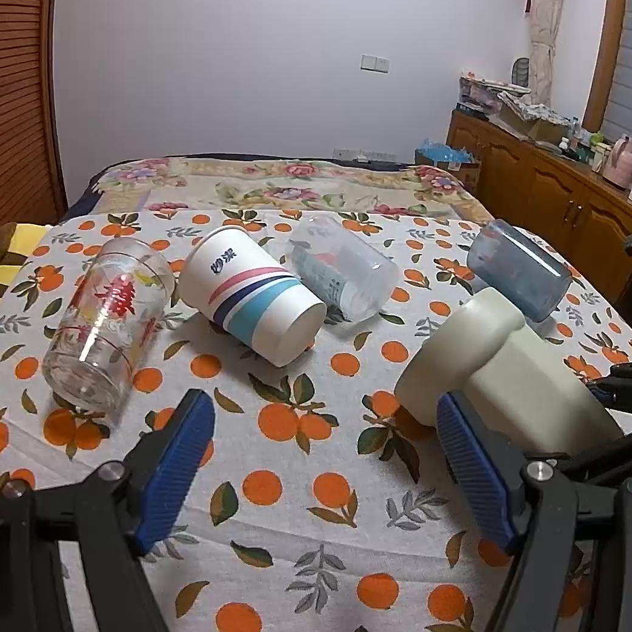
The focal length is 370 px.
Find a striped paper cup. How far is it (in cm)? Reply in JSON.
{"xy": [252, 302], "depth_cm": 22.2}
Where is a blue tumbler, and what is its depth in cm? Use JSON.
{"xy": [518, 271], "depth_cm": 32.1}
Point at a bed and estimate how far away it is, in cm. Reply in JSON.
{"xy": [282, 186], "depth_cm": 118.8}
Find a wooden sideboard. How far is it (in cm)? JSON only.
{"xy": [561, 205], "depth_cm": 140.4}
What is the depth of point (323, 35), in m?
1.700
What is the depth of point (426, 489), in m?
0.188
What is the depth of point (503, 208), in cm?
177.2
